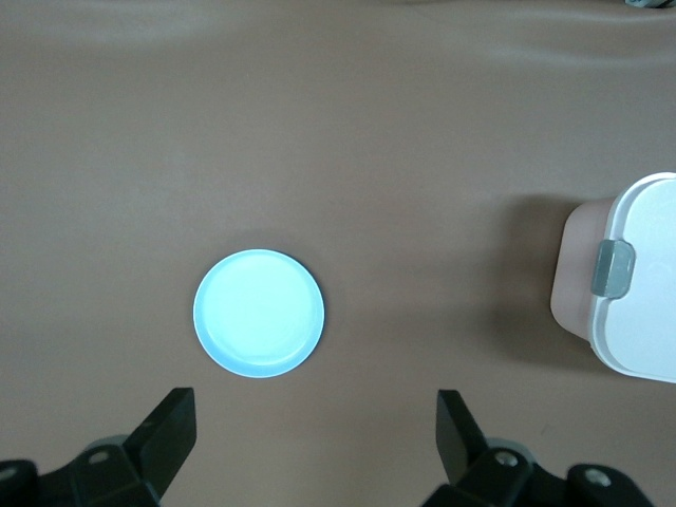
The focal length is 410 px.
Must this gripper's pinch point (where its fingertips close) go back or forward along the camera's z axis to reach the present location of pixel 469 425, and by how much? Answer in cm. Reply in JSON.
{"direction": "back", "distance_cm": 4.0}

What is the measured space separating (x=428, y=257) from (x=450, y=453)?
1.603 feet

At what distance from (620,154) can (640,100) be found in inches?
3.30

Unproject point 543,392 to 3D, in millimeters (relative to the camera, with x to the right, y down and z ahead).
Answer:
(313, 208, 629)

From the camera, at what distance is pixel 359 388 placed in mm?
616

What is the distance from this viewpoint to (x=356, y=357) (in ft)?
2.011

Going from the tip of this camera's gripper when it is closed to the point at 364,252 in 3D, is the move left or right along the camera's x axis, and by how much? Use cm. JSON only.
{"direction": "right", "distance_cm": 4.5}

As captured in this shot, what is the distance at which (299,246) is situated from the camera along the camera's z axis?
59.8cm

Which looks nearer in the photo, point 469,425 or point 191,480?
point 469,425

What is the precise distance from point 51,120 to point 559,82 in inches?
28.87

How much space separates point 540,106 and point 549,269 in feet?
0.799

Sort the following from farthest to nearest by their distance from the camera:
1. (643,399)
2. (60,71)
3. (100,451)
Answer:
(643,399), (60,71), (100,451)

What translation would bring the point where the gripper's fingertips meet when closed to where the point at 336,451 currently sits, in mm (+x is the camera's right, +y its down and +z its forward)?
(3, 233, 457)

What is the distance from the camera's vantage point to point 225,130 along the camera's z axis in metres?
0.582

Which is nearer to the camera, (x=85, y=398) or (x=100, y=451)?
(x=100, y=451)

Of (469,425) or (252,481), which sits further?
(252,481)

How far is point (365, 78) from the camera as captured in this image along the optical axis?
23.06 inches

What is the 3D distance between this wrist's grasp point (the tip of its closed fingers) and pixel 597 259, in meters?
0.436

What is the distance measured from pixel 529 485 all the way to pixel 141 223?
601 millimetres

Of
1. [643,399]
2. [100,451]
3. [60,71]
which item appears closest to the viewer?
[100,451]

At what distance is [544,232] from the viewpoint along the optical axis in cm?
61.2

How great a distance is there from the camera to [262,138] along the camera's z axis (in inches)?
23.05

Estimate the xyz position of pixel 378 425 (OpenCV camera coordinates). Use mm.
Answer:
(57, 255, 621)

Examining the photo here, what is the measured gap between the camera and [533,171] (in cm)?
60.5

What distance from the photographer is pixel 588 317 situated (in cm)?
47.8

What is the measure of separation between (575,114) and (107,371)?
78.9 centimetres

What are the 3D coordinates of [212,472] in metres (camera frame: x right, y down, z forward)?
(-0.195, 0.325, 0.616)
